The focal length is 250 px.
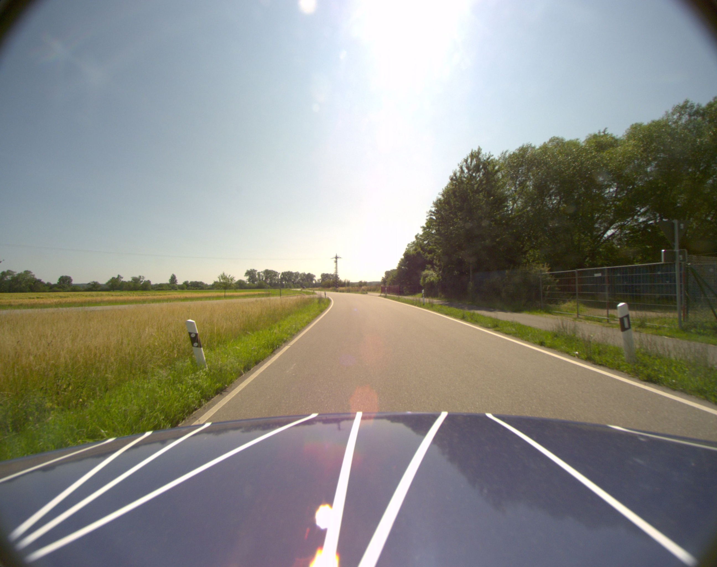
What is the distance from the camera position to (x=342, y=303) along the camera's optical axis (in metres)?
23.4

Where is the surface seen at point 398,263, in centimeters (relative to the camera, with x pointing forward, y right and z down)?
(3575, 545, -326)

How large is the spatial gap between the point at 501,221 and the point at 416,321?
1323 centimetres

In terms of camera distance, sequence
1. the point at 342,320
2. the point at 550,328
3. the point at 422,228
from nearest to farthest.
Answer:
the point at 550,328, the point at 342,320, the point at 422,228

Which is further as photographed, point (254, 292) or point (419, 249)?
point (254, 292)

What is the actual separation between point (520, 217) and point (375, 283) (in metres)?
31.8

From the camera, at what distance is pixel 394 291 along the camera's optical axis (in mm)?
34508

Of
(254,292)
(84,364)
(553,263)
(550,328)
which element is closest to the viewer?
(84,364)

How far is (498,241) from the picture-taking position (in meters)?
19.0

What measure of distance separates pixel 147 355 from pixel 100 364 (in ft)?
3.02

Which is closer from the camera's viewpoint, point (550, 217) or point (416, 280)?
point (550, 217)

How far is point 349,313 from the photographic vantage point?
14.9 metres

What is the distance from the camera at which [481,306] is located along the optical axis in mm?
15609

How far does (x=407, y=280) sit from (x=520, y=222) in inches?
622

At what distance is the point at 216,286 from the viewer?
40.5m

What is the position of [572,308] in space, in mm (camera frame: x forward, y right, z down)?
(12284, 10381, 1076)

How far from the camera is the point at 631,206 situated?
74.6 feet

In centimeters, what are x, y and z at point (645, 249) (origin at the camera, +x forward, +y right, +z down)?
(2342, 2657, -344)

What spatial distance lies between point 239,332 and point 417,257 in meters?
28.7

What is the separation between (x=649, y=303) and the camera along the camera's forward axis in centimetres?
1690

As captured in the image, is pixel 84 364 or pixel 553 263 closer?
pixel 84 364

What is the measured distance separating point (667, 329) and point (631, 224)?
2865 cm

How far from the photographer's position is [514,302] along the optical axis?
15.4 m
